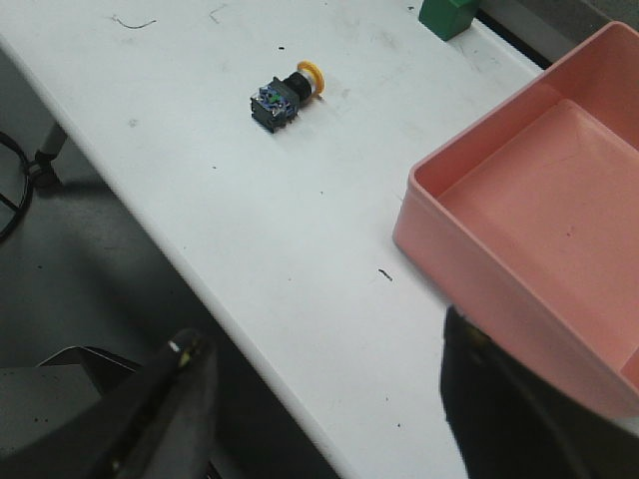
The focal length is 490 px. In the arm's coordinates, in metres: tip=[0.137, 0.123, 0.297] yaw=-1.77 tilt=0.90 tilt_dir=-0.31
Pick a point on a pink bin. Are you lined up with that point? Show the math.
Pink bin: pixel (520, 214)
Going straight down, the gripper lands at: (277, 468)
Offset right in the picture ≈ 0.230 m
Offset up in the picture ≈ 0.221 m
Picture right, in the arm's axes = (cos(yaw), sin(yaw)) = (cos(-1.77), sin(-1.77)) = (-0.198, -0.980)
Picture up, in the arm's axes = (-sin(yaw), cos(yaw)) = (0.980, -0.198)
Move = offset right × picture right + offset up × picture up = 0.230 × (-0.198, -0.980) + 0.221 × (0.980, -0.198) = (0.171, -0.269) m
New position = tip + move = (0.137, 0.123) + (0.171, -0.269) = (0.308, -0.146) m
Length of the move = √(0.171² + (-0.269)²) = 0.319 m
Lined up (within 0.02 m)? 0.319 ≥ 0.02, so no
